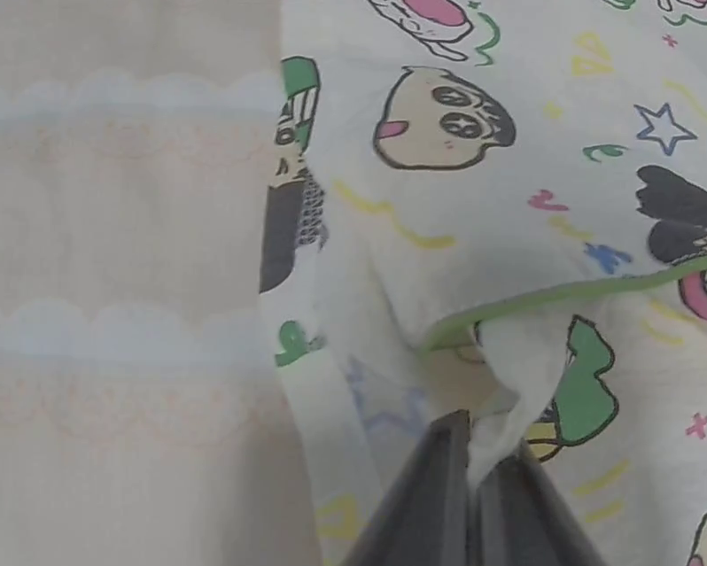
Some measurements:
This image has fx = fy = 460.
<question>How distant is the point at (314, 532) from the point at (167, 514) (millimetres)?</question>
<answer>They're about 34mm apart.</answer>
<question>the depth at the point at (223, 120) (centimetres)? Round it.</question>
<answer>Estimated at 14cm.</answer>
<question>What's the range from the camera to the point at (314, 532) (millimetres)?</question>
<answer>103mm from the camera.</answer>
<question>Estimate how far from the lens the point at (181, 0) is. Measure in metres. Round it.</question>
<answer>I'd say 0.16m.</answer>
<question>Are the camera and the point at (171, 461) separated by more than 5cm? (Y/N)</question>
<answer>Y</answer>
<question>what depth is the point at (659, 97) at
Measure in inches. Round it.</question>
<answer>Somewhere near 5in.</answer>
